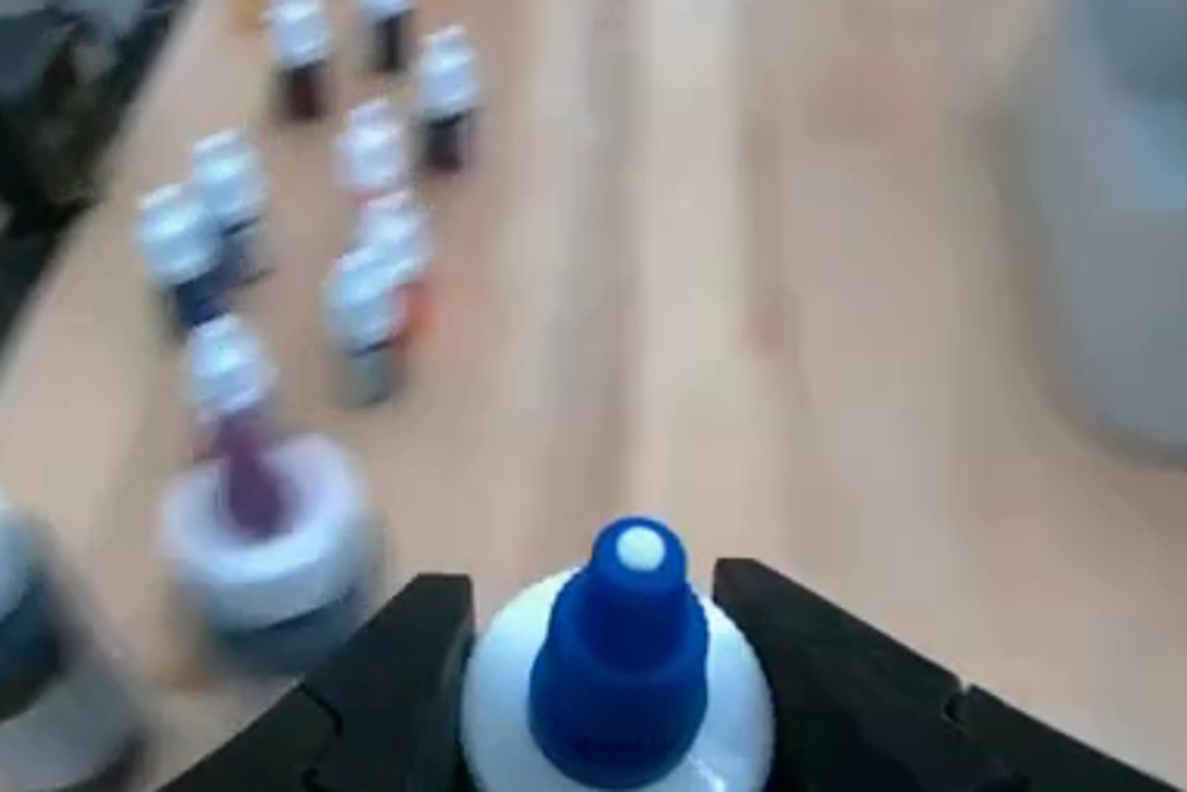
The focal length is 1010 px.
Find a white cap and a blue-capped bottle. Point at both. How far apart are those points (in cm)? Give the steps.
White cap: pixel (300, 32), depth ≈ 34.2 cm
Blue-capped bottle: pixel (612, 721), depth ≈ 7.3 cm
Difference in the image plane ≈ 17.3 cm
Depth difference = 34.2 - 7.3 = 26.9 cm
Straight-line distance = √(difference in the image plane² + depth difference²) = √(17.3² + 26.9²) = 32.0 cm
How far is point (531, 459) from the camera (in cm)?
28.2
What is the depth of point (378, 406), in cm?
29.1
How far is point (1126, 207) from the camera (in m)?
0.269
